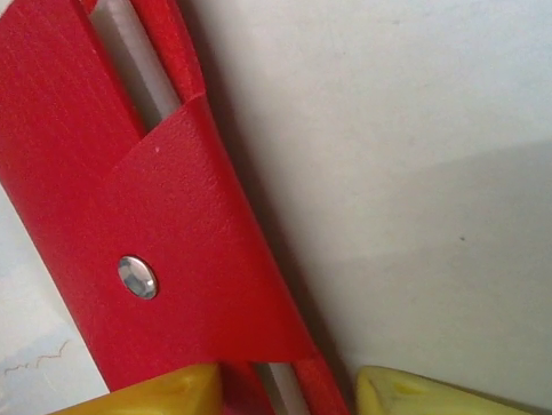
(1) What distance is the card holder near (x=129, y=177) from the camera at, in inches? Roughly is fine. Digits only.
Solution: 3
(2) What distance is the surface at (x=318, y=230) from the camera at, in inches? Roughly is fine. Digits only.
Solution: 3
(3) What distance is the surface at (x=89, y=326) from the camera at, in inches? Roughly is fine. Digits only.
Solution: 5
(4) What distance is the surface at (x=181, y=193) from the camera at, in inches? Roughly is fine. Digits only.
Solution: 3
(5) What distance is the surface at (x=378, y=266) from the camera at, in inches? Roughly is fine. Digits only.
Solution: 3
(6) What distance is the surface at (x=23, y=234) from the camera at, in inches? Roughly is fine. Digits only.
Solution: 6
